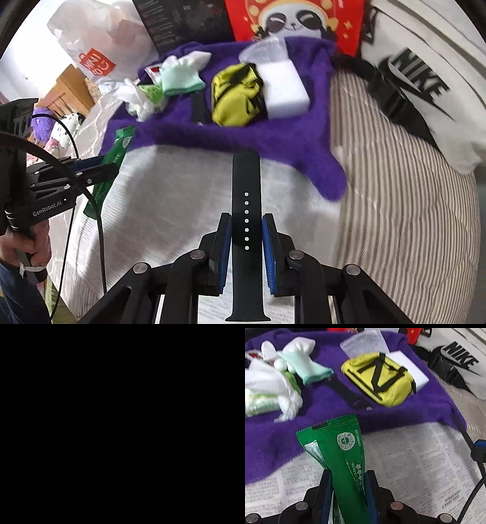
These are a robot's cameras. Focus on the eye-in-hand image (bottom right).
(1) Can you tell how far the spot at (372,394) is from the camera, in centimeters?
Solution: 23.6
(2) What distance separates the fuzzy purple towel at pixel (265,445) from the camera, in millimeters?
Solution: 138
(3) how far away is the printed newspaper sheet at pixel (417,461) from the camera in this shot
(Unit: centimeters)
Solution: 21.1
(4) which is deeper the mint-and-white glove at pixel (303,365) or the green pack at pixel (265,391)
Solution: mint-and-white glove
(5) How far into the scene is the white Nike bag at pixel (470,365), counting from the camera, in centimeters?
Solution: 33.6
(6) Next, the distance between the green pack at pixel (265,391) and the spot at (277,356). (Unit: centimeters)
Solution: 9.1
